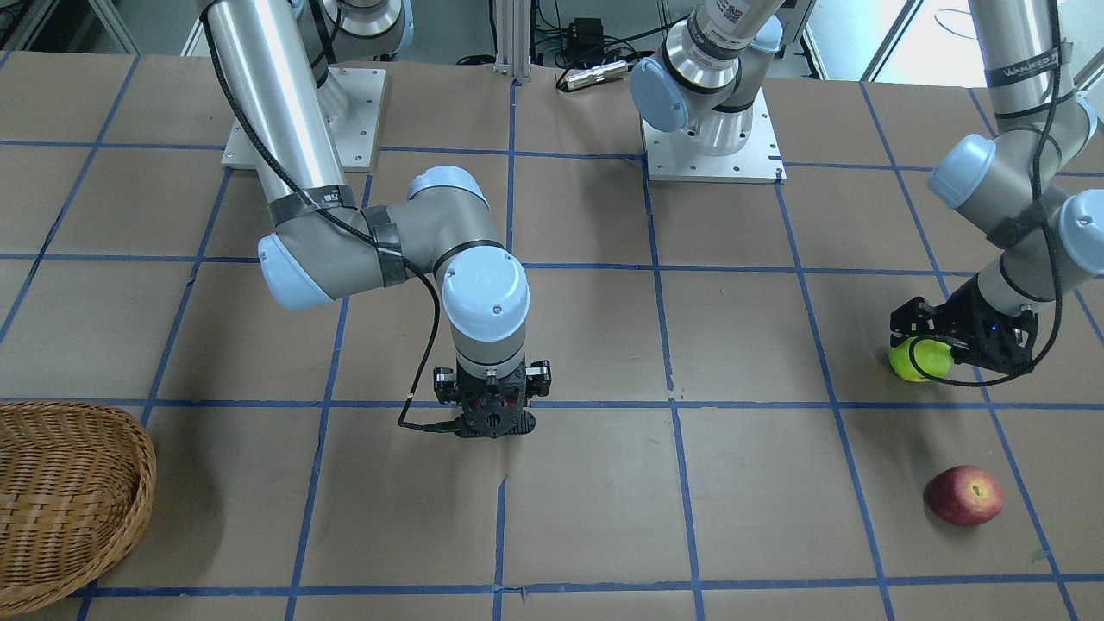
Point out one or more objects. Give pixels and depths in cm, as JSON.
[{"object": "brown wicker basket", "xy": [78, 479], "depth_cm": 75.8}, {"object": "aluminium frame post", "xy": [513, 18], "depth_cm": 108.9}]
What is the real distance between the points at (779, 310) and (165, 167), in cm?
106.3
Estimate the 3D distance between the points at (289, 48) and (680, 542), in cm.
70.4
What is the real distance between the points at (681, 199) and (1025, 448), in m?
0.629
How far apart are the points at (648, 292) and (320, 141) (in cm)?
55.3
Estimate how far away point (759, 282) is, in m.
0.983
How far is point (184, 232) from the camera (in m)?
0.978
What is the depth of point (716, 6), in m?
0.765
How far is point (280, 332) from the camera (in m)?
0.897
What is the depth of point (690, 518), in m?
0.788
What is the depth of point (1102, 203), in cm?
59.1
